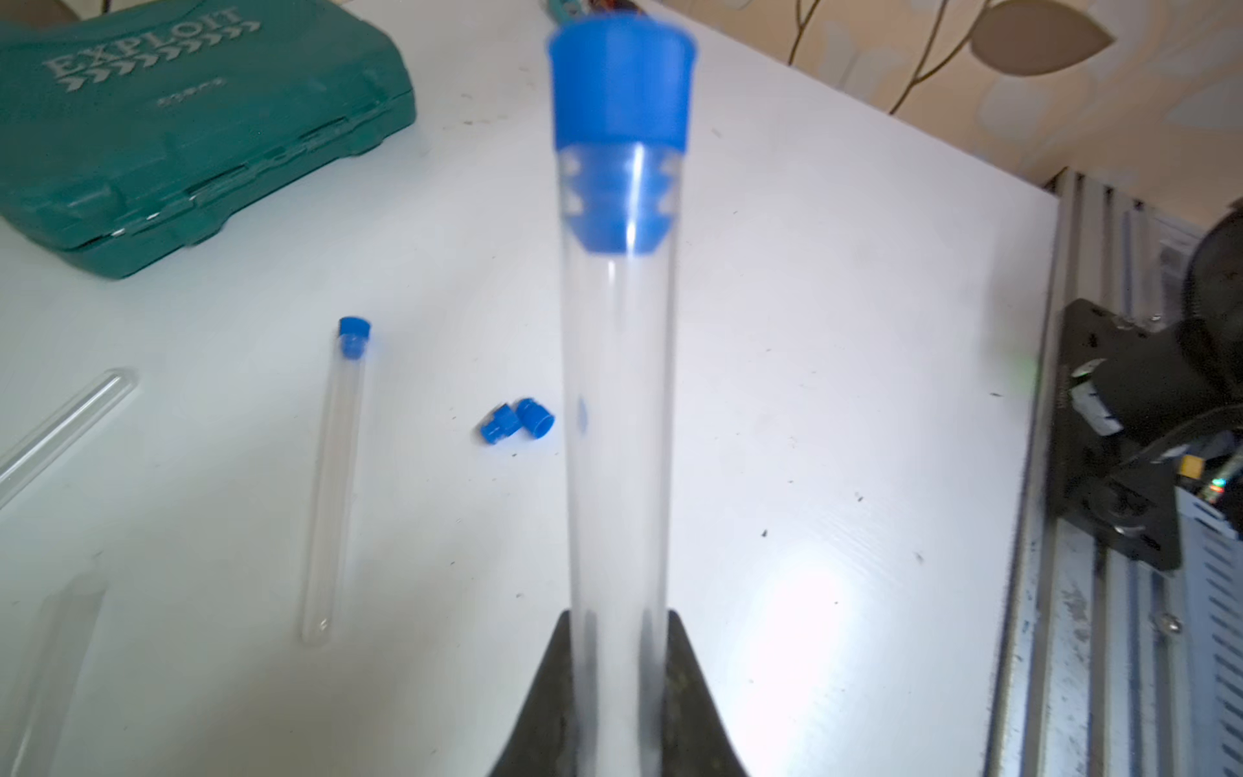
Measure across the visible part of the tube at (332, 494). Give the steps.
True size ≈ 16.1 cm
Endpoints: (316, 644), (352, 317)
Apparent size = √((352 - 316)² + (644 - 317)²) = 329 px
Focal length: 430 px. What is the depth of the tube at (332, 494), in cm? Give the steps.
Depth = focal length × true size / apparent size = 430 × 16.1 / 329 = 21.0 cm
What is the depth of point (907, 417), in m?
0.289
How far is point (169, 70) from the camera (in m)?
0.274
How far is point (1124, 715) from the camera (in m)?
0.220
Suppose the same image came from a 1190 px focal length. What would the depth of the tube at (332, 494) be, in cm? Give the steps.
Depth = focal length × true size / apparent size = 1190 × 16.1 / 329 = 58.2 cm
